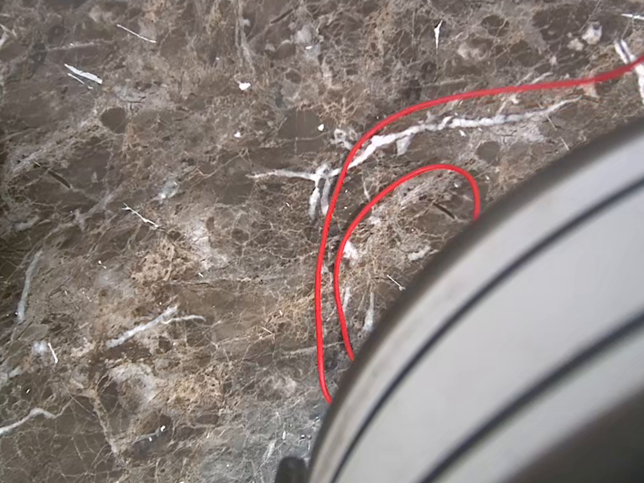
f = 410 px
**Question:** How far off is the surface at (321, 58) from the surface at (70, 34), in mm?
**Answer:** 165

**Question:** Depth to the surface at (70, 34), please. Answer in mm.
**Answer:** 266

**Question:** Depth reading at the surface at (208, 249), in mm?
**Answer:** 258

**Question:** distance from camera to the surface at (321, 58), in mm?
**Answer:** 275

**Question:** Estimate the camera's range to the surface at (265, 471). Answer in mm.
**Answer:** 246

